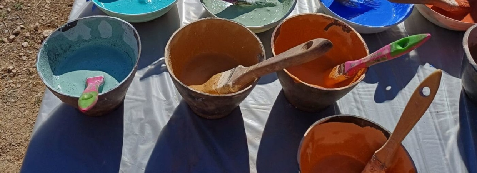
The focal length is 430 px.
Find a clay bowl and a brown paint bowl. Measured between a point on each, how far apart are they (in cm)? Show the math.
Clay bowl: pixel (90, 60), depth ≈ 64.8 cm
Brown paint bowl: pixel (210, 60), depth ≈ 66.4 cm
Gap in the image plane ≈ 18.0 cm
Depth gap = 66.4 − 64.8 = 1.6 cm
Total distance = √(gap in the image plane² + depth gap²) = √(18.0² + 1.6²) = 18.1 cm
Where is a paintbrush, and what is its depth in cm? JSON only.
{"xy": [264, 67], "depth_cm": 52.5}
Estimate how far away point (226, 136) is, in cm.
62.5
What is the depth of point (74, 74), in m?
0.628
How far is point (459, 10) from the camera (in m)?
0.760
